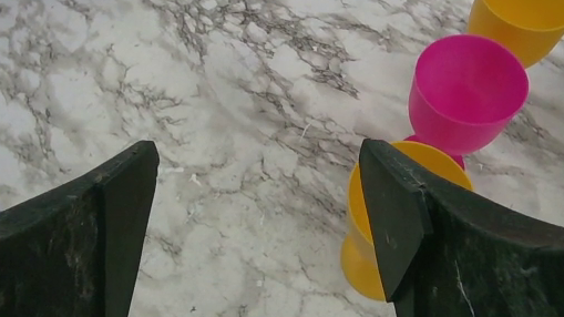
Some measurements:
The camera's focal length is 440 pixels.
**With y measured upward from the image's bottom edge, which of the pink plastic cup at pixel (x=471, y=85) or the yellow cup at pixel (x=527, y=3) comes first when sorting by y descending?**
the yellow cup

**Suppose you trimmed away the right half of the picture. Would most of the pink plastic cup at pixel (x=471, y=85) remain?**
no

